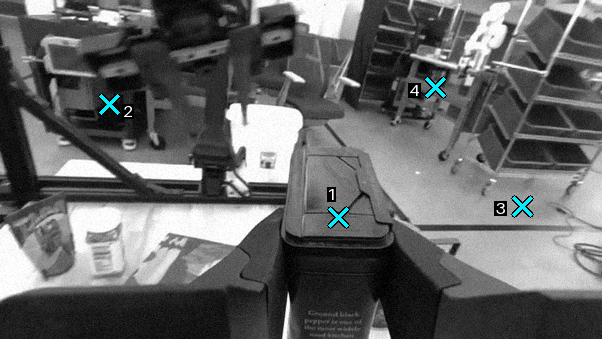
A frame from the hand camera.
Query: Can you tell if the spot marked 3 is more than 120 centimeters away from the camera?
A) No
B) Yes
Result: B
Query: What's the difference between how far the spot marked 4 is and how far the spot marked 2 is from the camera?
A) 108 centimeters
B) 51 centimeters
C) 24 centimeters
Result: A
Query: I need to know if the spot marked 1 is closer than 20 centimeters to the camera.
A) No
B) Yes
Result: B
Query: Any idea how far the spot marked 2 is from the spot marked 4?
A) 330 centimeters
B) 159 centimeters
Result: A
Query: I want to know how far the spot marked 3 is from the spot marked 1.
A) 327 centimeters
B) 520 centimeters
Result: A
